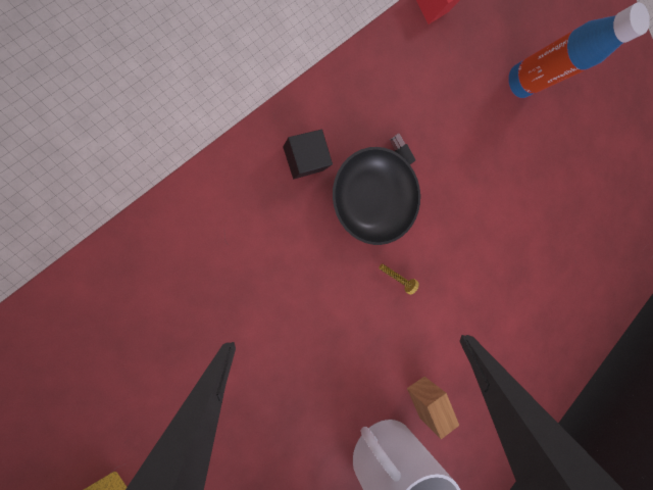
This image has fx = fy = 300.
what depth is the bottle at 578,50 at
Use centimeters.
33cm

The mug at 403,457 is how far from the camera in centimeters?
31cm

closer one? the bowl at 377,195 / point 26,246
the bowl at 377,195

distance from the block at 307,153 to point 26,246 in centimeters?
103cm

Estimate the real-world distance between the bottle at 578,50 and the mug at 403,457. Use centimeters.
48cm

